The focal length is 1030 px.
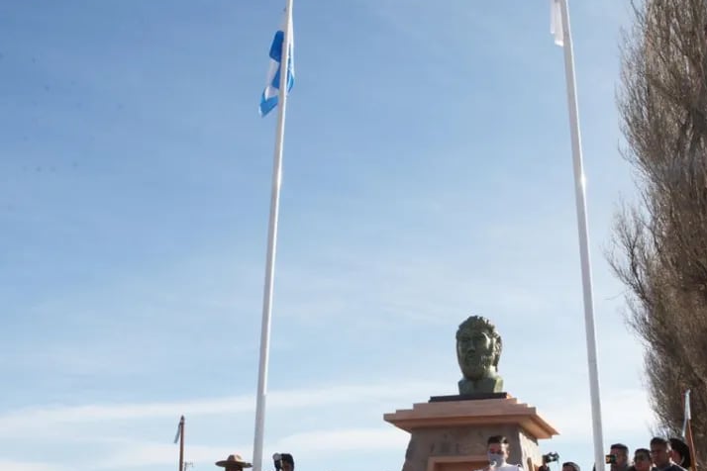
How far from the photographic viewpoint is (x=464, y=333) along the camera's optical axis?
530 inches

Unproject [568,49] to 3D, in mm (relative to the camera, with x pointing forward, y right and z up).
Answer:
(11358, 2399, 2069)

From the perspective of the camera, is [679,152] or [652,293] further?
[652,293]

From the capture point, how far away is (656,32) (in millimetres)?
20561

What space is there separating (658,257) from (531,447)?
425 inches

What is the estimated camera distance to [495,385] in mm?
12932

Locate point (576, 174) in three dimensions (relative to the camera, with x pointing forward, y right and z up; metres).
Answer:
(10.84, 2.38, 0.65)

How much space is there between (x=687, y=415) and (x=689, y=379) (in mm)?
13226

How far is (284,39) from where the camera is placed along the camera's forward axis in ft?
43.6

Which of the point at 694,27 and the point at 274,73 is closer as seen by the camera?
the point at 274,73

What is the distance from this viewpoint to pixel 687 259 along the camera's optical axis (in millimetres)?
19771

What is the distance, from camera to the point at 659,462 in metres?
8.98

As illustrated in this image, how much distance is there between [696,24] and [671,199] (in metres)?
3.46

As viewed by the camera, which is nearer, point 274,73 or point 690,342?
point 274,73

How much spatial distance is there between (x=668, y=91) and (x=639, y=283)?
5.64 metres

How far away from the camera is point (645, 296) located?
24012 mm

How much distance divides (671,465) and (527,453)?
3.13 meters

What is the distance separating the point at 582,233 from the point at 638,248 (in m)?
14.3

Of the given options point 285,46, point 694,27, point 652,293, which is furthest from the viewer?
point 652,293

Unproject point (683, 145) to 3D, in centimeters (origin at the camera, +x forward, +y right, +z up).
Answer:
(2003, 654, 178)

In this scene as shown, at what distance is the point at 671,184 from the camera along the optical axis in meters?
20.0

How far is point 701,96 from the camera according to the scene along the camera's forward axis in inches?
777

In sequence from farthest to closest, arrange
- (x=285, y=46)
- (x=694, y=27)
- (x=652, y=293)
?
(x=652, y=293), (x=694, y=27), (x=285, y=46)
